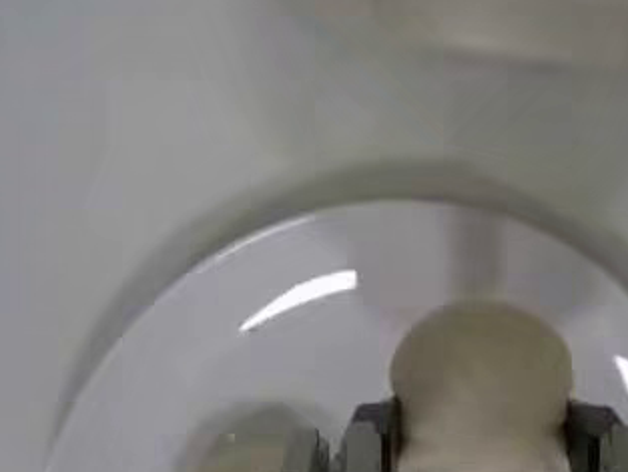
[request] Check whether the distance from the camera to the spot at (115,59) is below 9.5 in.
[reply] no
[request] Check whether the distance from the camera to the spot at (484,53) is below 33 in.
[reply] yes
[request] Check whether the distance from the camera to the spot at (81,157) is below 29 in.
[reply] yes
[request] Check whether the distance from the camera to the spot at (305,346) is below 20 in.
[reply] yes
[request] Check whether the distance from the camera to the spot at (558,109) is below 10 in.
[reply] no
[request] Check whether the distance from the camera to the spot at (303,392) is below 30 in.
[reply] yes
